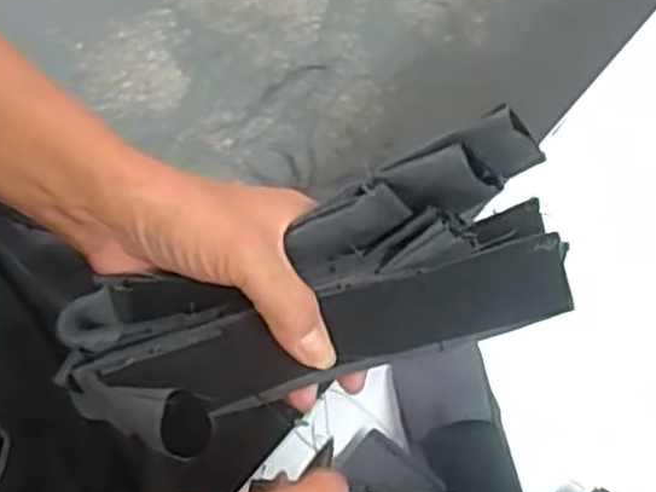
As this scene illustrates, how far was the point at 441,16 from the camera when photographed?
1.352 m

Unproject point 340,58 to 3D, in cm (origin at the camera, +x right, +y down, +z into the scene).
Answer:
(1.9, -30.2, 133.3)

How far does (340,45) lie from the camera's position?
4.413ft

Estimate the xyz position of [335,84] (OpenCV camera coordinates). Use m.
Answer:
(0.011, -0.257, 1.315)

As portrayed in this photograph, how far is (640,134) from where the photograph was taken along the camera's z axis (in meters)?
0.474

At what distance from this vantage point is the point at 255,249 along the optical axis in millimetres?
300

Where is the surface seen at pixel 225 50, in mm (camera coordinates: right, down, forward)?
(-167, -314, 1329)

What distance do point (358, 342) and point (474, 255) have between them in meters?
0.058

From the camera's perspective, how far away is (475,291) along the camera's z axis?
1.015ft

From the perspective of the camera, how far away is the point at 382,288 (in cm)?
30.8

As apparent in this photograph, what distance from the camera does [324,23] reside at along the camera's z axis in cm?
136.3

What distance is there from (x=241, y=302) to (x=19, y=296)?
0.164 m

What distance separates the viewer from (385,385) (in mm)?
410

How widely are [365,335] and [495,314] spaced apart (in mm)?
52

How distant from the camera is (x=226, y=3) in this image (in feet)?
4.424

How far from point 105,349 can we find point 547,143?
0.270m

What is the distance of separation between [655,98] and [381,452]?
0.856ft
